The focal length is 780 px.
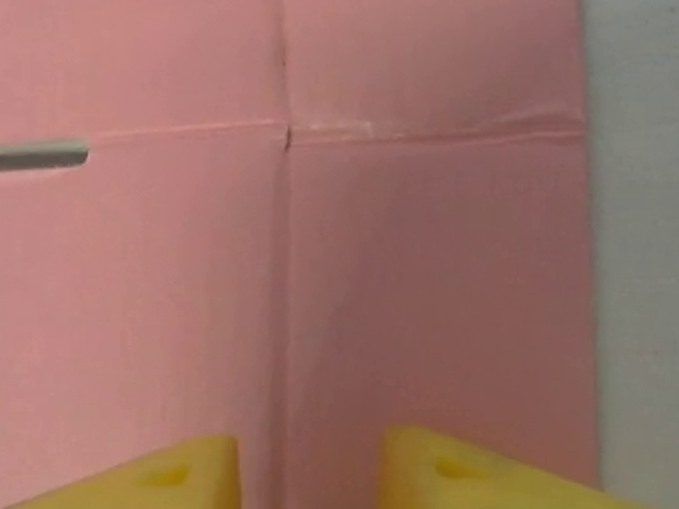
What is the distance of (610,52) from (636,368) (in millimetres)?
36

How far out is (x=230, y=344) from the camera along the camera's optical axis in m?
0.111

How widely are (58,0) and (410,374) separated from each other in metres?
0.087

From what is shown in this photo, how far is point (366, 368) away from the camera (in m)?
0.102

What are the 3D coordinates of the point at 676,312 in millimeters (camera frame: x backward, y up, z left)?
(-87, -6, -36)

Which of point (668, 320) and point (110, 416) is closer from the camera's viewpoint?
point (668, 320)

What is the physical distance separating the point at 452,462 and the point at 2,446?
8.0 cm

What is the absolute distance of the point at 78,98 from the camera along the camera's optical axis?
12.6 cm

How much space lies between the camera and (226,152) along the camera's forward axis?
0.114 m

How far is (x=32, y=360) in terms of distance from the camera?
0.126 meters

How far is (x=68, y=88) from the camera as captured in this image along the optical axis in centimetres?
12.7

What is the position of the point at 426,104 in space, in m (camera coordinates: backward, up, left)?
(-0.101, 0.020, -0.011)

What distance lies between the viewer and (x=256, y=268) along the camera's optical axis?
11.0 centimetres

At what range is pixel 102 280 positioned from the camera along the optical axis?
0.399ft

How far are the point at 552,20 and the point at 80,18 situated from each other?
0.255 ft

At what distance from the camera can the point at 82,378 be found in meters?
0.122

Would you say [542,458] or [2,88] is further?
[2,88]

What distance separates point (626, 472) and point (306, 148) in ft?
0.183

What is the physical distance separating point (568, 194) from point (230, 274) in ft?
0.157

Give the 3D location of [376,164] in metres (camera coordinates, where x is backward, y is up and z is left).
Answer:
(-0.104, 0.012, -0.005)
